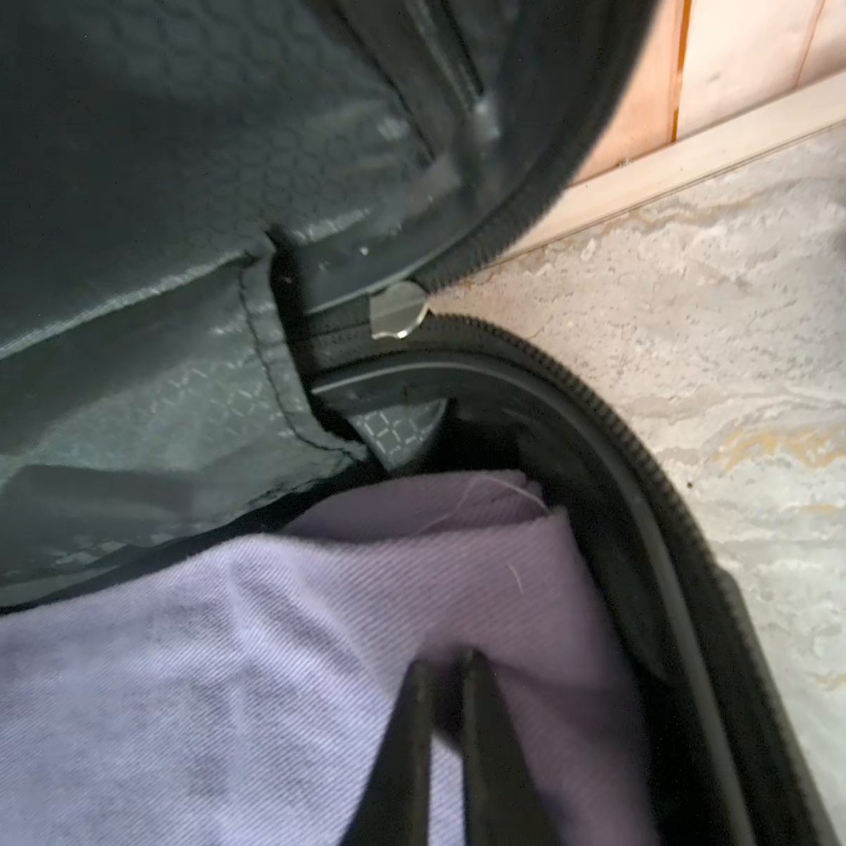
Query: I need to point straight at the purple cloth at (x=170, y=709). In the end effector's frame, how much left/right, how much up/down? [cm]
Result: Go 7.5 centimeters left and 4.3 centimeters down.
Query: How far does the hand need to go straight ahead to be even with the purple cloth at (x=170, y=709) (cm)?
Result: That'd be 2.4 centimeters.
